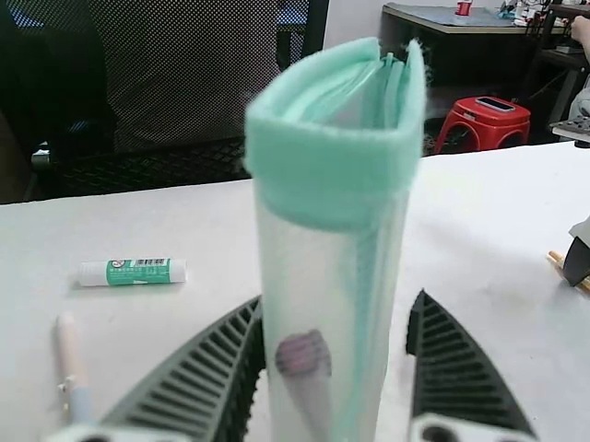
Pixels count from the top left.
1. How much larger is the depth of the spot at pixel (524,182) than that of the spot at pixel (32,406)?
Approximately 0.277 m
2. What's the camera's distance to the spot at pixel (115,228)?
Approximately 0.403 m
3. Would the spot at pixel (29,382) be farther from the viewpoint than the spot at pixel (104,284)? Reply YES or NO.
NO
